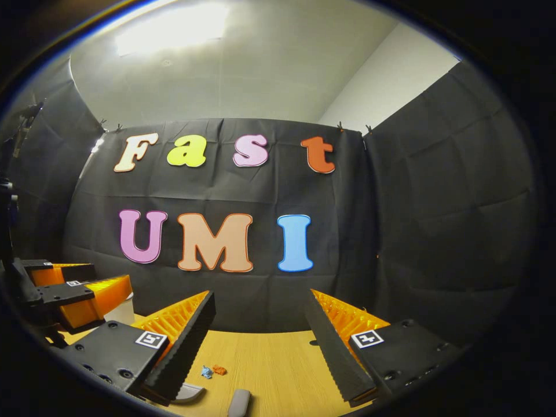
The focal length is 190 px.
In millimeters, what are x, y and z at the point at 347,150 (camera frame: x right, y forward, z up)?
(498, 1187, 459)

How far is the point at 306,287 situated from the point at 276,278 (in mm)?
152

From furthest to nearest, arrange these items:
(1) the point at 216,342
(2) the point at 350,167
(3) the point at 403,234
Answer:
(2) the point at 350,167 → (3) the point at 403,234 → (1) the point at 216,342

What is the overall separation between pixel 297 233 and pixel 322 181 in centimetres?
39.5

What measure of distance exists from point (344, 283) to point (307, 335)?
1.134 feet

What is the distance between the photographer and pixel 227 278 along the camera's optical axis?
70.8 centimetres

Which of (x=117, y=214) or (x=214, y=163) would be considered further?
(x=214, y=163)

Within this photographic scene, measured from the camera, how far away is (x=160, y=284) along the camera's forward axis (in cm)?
61.9

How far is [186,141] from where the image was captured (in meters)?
0.944

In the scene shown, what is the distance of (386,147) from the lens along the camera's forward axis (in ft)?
3.453

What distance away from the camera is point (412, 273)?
67.5 cm

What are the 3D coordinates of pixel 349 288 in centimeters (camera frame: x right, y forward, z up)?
(37.9, 82.6, -45.9)

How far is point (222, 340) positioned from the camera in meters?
0.525

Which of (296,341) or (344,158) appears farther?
(344,158)

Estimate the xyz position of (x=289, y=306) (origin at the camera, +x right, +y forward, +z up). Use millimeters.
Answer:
(62, 721, -491)

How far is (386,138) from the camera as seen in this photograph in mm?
1046

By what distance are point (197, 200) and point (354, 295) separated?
96.8 centimetres

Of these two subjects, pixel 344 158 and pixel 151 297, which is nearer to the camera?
pixel 151 297

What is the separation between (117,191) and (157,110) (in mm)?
2535

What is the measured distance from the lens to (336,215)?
0.961 meters

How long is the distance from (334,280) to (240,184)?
0.713m

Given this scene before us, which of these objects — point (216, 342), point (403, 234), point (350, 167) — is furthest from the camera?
point (350, 167)

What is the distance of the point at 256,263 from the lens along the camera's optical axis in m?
0.762
